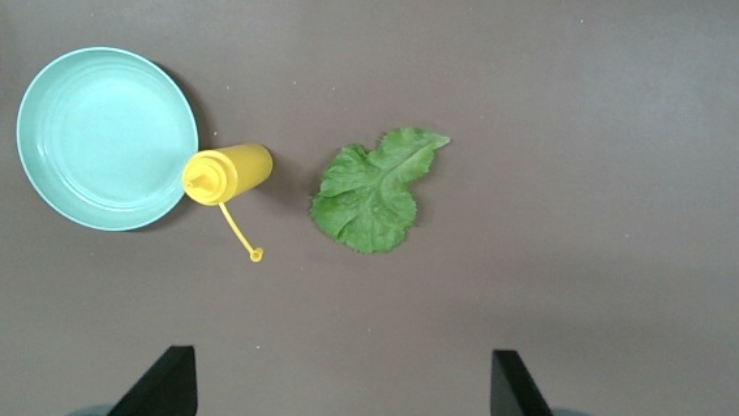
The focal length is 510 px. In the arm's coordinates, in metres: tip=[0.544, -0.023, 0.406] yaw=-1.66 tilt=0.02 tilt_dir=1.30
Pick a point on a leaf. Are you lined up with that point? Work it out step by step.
Leaf: pixel (365, 204)
Spot straight below the gripper: (376, 191)
Offset right in the picture ~ -0.013 m
Offset up in the picture ~ -0.014 m
Picture right, in the arm's axes = (cos(yaw), sin(yaw)) = (cos(-1.66), sin(-1.66)) = (-0.089, -0.996)
Picture up, in the arm's axes = (-sin(yaw), cos(yaw)) = (0.996, -0.089)
Move = offset right * picture right + offset up * picture up = -0.013 * (-0.089, -0.996) + (-0.014) * (0.996, -0.089) = (-0.013, 0.014) m
Goal = tip + move = (0.544, -0.023) + (-0.013, 0.014) = (0.531, -0.009) m
Distance to move = sqrt((-0.013)**2 + 0.014**2) = 0.019 m
Lined up (within 0.02 m)? 0.019 < 0.02, so yes
